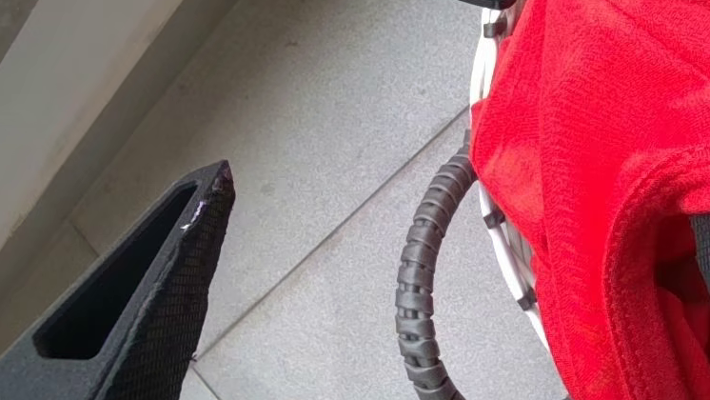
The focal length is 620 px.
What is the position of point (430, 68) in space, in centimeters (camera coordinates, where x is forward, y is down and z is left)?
(57.9, -12.3, -7.1)

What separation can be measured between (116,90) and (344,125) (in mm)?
224

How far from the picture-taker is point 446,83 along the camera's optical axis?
57.6cm

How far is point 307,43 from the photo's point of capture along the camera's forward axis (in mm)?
620

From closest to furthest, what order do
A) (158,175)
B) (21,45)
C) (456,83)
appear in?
(21,45) → (456,83) → (158,175)

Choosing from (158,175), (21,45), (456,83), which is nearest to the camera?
(21,45)

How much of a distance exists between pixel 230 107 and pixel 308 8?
0.453ft

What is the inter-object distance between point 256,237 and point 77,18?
29.7cm

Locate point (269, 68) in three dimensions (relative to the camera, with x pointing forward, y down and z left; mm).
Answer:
(643, -134, 86)

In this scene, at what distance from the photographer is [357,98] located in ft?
2.01

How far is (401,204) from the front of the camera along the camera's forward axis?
0.62m

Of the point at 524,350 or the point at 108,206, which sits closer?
the point at 524,350

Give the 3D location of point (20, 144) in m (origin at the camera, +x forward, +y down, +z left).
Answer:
(0.582, -0.050, 0.300)

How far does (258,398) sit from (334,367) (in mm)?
121

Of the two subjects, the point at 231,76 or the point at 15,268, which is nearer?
the point at 231,76

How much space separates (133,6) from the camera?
527 mm

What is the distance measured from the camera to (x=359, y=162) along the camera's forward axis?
0.63m

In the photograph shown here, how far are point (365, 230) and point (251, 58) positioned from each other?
0.693ft

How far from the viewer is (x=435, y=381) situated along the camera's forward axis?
0.20 metres

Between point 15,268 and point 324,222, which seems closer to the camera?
point 324,222

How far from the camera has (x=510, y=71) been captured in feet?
0.60

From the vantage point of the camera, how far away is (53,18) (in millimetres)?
466
